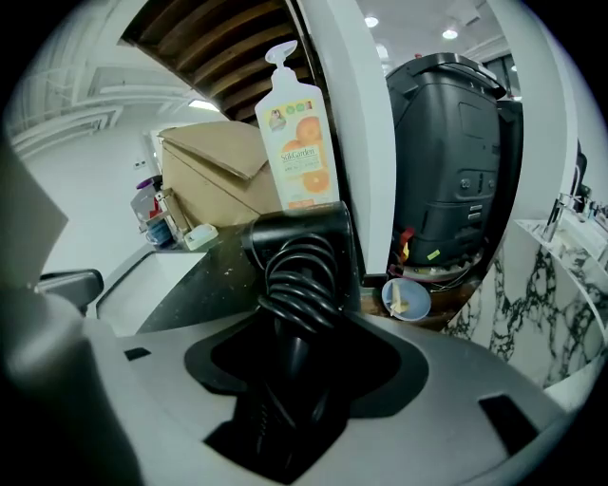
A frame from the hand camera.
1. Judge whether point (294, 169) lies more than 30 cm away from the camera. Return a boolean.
false
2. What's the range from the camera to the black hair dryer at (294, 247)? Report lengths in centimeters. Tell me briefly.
The black hair dryer at (294, 247) is at a depth of 12.2 cm.
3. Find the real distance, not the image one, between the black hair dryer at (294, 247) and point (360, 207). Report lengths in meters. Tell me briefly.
The real-world distance between the black hair dryer at (294, 247) and point (360, 207) is approximately 0.713 m.
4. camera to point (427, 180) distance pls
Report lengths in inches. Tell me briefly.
The distance between the lens and point (427, 180) is 17.6 in.
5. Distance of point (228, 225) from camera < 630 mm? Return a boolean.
true
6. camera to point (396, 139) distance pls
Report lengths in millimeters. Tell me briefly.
Point (396, 139) has a depth from the camera of 503 mm.
